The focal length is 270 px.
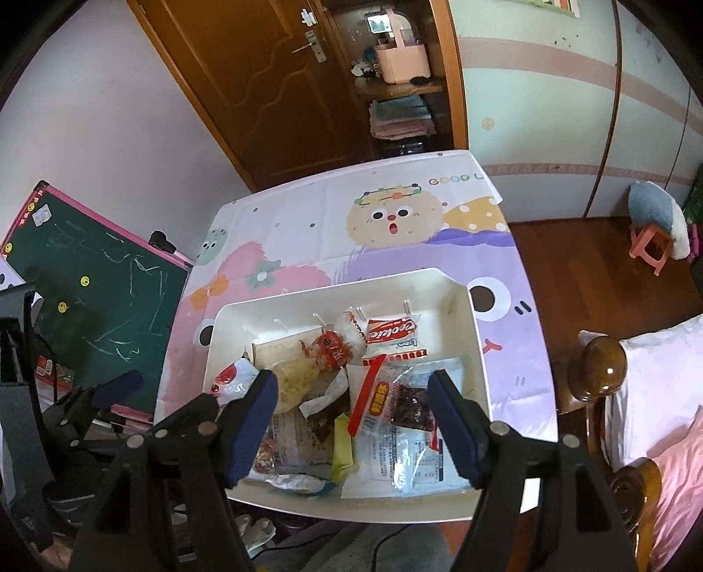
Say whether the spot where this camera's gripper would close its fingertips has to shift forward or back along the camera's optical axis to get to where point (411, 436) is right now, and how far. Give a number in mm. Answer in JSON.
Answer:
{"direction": "forward", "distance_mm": 89}

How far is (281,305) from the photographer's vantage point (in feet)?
1.085

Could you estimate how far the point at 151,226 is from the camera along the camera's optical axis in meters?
0.897

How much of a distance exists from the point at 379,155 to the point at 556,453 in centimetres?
164.3

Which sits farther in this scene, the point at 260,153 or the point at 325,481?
the point at 260,153

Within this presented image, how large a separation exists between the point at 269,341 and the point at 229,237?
32.0 centimetres

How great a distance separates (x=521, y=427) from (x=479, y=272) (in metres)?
0.215

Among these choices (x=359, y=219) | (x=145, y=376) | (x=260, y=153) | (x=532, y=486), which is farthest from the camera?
(x=260, y=153)

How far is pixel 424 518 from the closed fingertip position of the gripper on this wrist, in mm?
157

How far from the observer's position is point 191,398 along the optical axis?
38.7cm

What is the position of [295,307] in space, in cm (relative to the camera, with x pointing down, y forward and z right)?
(0.5, 33.5, -7.2)

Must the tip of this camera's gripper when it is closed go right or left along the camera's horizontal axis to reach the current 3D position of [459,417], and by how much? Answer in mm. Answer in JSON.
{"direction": "right", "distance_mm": 38}

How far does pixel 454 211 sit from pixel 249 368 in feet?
1.283

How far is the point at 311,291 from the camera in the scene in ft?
1.004

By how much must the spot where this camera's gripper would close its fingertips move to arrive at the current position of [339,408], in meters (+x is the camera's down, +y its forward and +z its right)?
(0.075, 0.140, -0.015)

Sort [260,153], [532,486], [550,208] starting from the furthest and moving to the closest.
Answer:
[260,153] > [550,208] > [532,486]

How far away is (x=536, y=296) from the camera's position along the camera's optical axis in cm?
94.4

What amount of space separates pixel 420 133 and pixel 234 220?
876 millimetres

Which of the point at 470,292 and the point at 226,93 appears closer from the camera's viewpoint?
the point at 470,292

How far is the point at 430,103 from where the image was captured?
2.903 ft

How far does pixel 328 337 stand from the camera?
12.28 inches

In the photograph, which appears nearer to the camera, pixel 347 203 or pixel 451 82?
pixel 347 203

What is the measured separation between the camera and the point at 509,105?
61.7 centimetres

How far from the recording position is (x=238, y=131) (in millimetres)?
1266

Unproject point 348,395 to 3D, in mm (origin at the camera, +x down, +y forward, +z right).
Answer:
(100, 279, -4)

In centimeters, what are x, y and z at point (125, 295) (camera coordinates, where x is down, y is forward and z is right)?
(-2.1, 56.3, -64.4)
